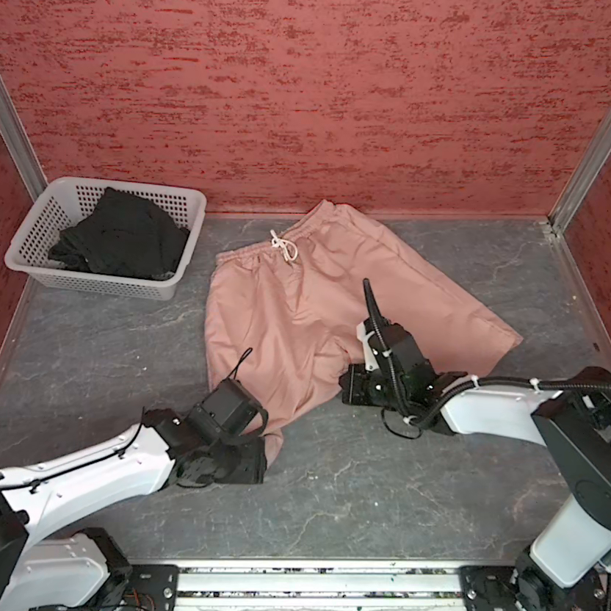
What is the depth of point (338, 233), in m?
1.191
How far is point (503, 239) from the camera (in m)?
1.207
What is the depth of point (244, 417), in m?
0.692
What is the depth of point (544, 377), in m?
0.981
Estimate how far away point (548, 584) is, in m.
0.651
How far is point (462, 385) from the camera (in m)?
0.651
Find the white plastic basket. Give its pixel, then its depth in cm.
(59, 203), 116.0 cm
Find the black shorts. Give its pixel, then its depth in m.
(109, 239), 1.080 m
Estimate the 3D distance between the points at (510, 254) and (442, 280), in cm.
19.1
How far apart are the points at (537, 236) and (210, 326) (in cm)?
77.5
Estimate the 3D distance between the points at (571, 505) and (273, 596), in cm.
44.3
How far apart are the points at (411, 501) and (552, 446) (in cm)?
39.1
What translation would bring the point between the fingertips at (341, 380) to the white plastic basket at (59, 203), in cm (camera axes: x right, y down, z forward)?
-59.3, -34.1, 20.6
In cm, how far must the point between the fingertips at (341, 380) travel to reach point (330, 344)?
7.0
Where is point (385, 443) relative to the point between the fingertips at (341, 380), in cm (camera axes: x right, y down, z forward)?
6.9, 9.7, -5.1
